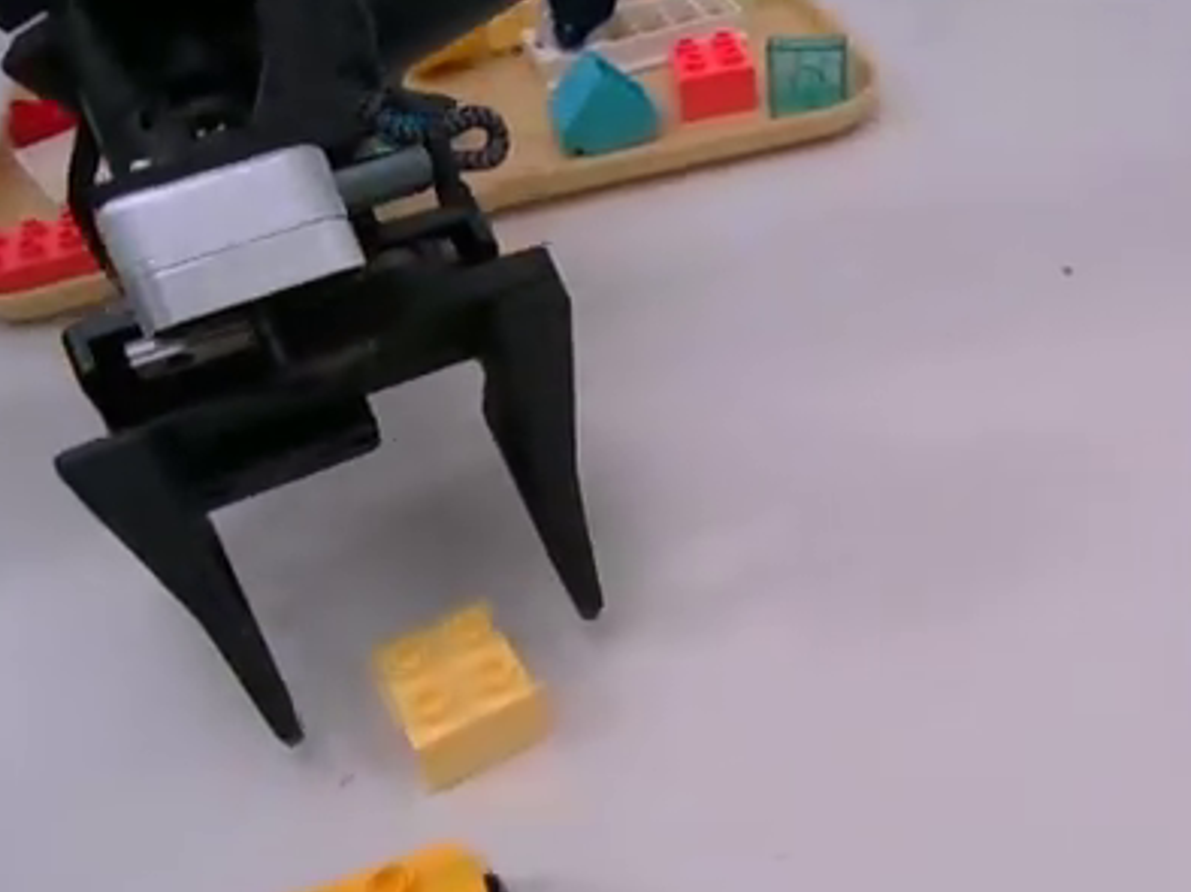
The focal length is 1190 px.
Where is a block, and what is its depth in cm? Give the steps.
Position in the image: (454, 681)
Edges: (431, 626), (495, 763)
Span in pixels = √((495 − 431)² + (763 − 626)²) = 151 px
Real span ≈ 3.8 cm
Distance = focal length × real span / span in pixels = 1190 × 3.8 / 151 = 29.9 cm
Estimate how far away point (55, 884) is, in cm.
28.0
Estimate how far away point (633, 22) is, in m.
0.537
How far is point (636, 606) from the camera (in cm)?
32.1
